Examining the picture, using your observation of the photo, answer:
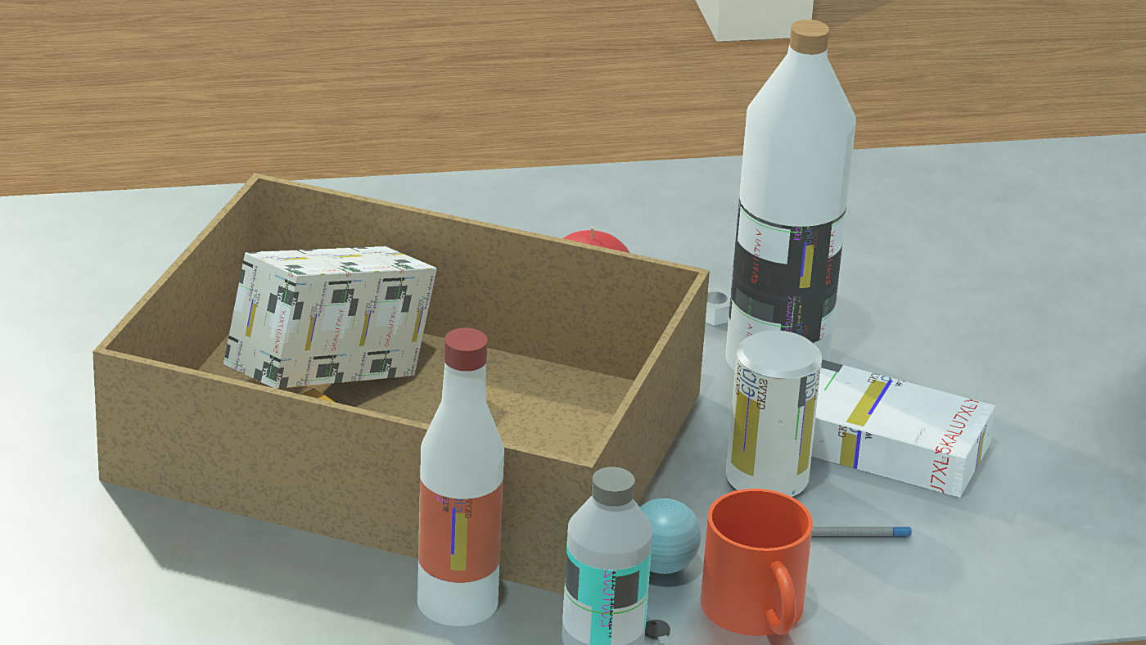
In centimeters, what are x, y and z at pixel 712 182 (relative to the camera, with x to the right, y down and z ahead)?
(13.0, -13.0, 273.3)

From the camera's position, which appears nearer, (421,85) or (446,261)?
(446,261)

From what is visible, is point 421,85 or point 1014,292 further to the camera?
point 421,85

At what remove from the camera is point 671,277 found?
2374 millimetres

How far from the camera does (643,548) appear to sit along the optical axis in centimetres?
208.4

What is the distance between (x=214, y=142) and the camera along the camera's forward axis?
4.627 meters

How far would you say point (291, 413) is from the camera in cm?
219.0

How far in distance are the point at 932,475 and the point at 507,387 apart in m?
0.360

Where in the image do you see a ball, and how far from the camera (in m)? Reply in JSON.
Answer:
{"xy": [672, 534], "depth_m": 2.184}

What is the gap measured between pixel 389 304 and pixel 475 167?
2.242m

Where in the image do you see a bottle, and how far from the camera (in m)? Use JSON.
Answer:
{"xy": [461, 493], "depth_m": 2.089}

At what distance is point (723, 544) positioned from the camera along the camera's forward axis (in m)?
2.131

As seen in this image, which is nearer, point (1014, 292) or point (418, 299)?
point (418, 299)

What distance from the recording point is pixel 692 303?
2329mm

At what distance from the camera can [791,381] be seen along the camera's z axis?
88.26 inches

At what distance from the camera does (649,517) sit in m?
2.191

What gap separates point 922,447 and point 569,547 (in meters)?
0.358

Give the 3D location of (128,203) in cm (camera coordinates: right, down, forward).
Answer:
(-40.2, -10.8, 265.1)

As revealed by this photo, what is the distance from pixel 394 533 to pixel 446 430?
0.168 m
